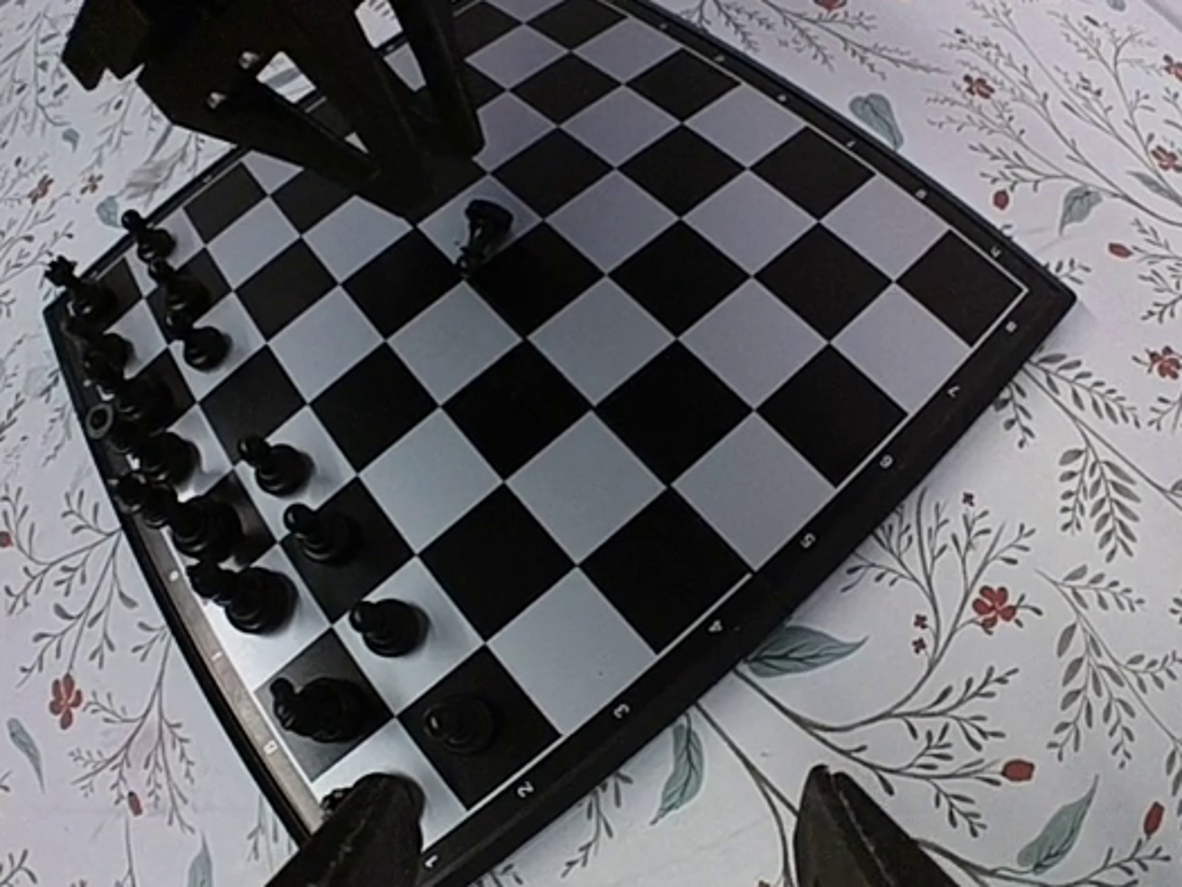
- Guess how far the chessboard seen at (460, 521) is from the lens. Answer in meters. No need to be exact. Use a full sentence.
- Looking through the camera, the chessboard seen at (460, 521) is about 0.21 m away.
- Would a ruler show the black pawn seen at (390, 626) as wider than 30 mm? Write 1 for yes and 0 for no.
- 0
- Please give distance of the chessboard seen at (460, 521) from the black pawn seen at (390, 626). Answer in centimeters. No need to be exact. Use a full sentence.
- The actual distance between the chessboard seen at (460, 521) and the black pawn seen at (390, 626) is close to 4 cm.
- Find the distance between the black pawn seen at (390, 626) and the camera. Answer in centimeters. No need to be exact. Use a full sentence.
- The distance between the lens and the black pawn seen at (390, 626) is 19 cm.
